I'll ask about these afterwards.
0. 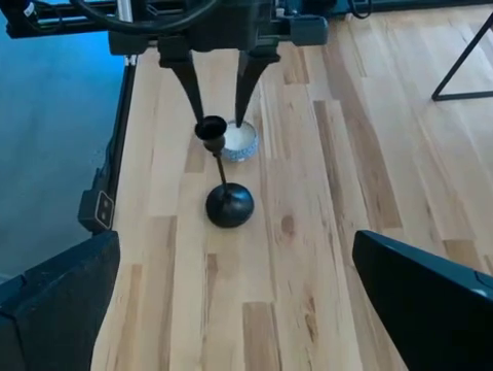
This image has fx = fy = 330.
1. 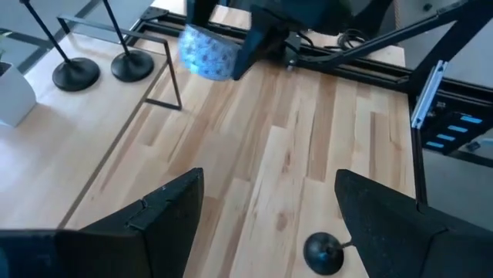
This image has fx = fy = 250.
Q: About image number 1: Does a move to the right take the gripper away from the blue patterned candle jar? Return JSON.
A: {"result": true}
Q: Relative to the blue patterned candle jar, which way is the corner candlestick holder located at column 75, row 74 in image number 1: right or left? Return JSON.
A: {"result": "left"}
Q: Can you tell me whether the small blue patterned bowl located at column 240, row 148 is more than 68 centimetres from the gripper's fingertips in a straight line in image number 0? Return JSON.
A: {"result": false}
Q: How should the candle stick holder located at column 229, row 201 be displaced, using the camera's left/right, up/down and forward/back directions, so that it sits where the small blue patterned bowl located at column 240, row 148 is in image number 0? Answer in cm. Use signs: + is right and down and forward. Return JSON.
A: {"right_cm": 1.9, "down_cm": -7.7, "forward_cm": 3.6}
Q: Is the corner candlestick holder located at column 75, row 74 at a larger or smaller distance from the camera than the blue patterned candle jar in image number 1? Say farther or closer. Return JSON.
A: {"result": "farther"}
